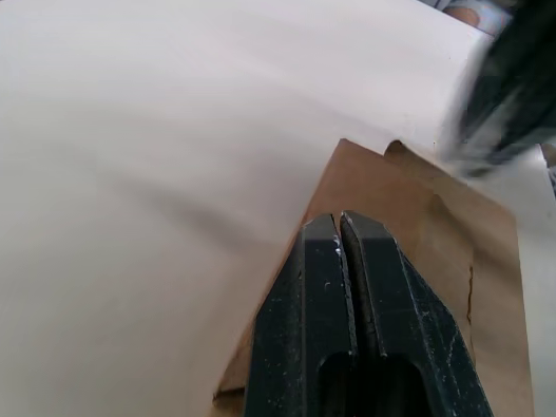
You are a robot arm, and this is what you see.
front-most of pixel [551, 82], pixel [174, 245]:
pixel [551, 82]
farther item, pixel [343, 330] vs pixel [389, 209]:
pixel [389, 209]
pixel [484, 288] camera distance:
136 mm
